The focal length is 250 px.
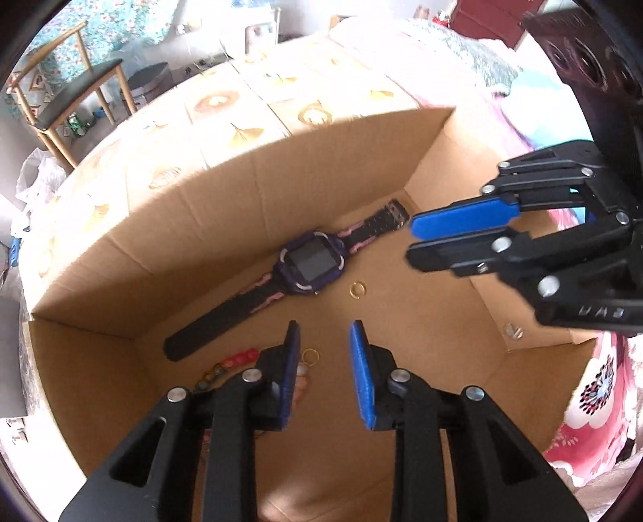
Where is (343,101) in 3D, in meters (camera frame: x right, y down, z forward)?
(0.027, -0.212, 0.258)

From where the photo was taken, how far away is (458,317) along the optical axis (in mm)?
191

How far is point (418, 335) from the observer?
180mm

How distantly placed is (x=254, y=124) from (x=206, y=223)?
183mm

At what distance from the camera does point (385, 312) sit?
0.593 ft

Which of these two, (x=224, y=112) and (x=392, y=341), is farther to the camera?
(x=224, y=112)

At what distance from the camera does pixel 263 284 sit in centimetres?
17.1

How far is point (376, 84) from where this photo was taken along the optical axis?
0.910 ft

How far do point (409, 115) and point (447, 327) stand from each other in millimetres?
165

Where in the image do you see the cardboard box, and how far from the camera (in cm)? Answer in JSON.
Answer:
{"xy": [225, 209], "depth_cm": 11.1}

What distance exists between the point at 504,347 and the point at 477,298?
0.063 meters

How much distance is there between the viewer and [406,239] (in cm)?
20.4

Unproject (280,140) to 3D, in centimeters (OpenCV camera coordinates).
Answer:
(-1.8, -5.6, 9.5)

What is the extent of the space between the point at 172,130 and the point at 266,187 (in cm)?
22.4

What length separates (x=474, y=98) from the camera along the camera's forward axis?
0.952 ft

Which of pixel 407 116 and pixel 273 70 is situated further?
pixel 273 70

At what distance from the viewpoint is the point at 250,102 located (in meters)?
0.244

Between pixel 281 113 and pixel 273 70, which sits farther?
pixel 273 70
